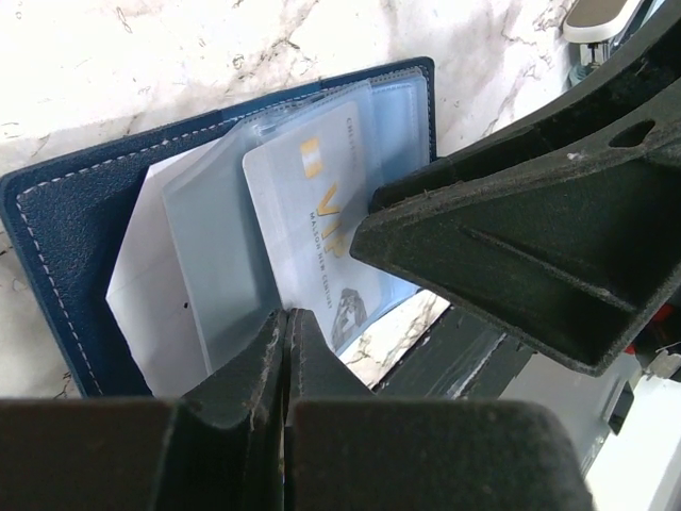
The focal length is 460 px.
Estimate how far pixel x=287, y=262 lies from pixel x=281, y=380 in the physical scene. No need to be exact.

0.06 m

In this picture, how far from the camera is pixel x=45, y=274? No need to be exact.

0.10 m

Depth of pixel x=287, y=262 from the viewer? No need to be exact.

0.14 m

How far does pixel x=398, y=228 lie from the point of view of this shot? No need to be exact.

0.14 m

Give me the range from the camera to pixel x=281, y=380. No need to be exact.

0.09 m

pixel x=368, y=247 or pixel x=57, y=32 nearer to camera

Pixel x=57, y=32

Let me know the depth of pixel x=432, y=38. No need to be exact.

0.19 m

